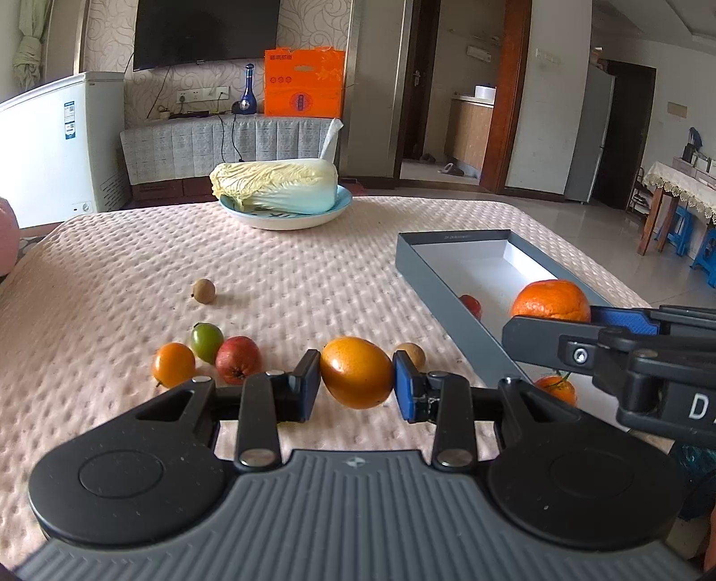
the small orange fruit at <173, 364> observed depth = 20.2 centimeters
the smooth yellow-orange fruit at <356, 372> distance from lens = 13.4 centimeters
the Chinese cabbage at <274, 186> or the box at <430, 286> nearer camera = the box
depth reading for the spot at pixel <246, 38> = 152.0 centimeters
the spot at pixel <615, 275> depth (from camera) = 160.9 centimeters
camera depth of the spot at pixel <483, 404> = 9.1 centimeters
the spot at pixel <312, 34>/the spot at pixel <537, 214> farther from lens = the spot at pixel <537, 214>
